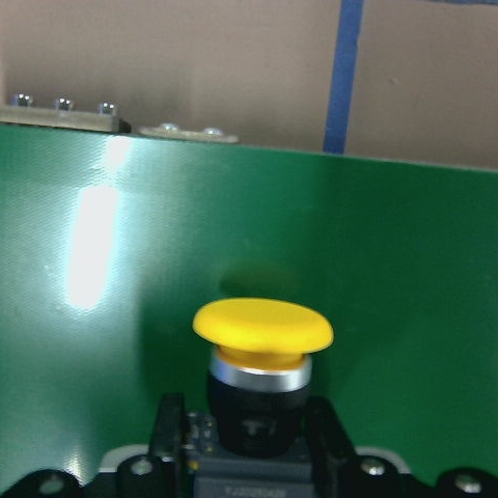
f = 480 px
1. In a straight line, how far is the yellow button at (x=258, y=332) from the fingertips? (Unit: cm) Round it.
4 cm
